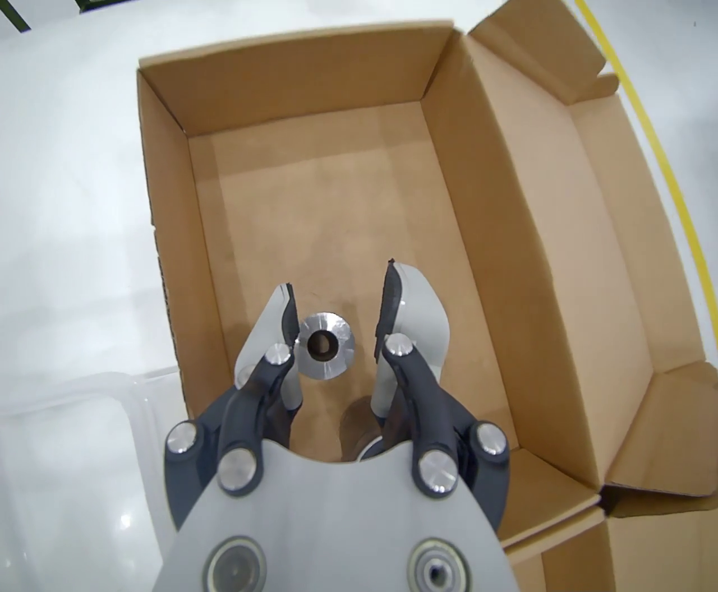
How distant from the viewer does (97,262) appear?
195 mm

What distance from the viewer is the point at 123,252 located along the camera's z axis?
197 mm

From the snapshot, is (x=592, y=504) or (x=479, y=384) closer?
(x=592, y=504)

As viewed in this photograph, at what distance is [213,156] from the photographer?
8.21 inches

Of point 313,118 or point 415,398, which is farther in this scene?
point 313,118

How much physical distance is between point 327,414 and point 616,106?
438mm

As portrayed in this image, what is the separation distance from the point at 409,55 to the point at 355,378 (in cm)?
24.1

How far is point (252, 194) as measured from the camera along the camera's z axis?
20.8 cm

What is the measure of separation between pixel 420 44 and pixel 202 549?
26.8 cm

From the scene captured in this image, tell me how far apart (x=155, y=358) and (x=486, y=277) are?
0.25m

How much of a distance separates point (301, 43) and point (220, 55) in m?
0.05

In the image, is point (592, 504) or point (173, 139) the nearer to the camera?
point (592, 504)

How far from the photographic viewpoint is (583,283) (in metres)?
0.17

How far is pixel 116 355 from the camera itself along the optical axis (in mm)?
187

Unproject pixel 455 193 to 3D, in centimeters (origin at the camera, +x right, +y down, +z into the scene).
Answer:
(8.5, -7.5, 21.7)

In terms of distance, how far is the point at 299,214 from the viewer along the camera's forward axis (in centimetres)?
21.0

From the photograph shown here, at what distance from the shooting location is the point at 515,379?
0.20 meters

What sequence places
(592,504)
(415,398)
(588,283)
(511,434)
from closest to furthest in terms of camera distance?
(415,398), (592,504), (588,283), (511,434)

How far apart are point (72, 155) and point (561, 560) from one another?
0.50 metres

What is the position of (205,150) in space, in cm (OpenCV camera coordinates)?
(-11.6, -10.7, 20.8)

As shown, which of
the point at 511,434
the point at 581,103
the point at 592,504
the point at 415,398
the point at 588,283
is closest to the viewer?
the point at 415,398

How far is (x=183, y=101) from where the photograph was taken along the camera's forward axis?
177 millimetres

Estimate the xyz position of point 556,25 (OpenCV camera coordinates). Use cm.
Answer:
(15.5, -19.6, 17.8)
